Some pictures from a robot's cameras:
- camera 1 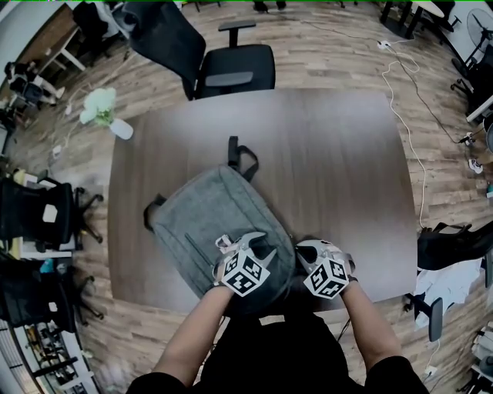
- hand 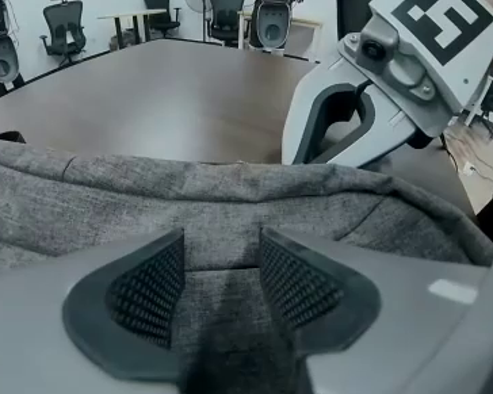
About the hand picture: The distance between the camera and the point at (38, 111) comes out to 8 inches.
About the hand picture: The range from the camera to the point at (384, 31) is 4 inches.
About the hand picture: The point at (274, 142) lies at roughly 9 inches from the camera.
